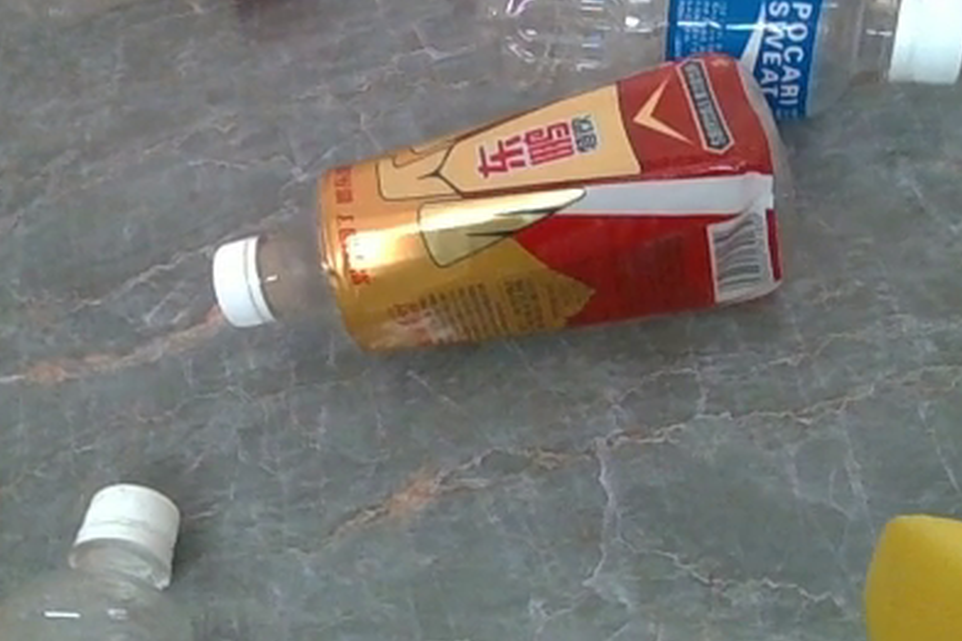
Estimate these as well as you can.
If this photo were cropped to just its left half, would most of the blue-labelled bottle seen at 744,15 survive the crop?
no
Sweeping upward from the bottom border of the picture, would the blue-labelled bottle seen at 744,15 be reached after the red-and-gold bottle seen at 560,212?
yes
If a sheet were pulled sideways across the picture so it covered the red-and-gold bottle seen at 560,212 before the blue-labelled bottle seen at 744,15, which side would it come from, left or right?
left
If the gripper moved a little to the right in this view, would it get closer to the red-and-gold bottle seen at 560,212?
yes
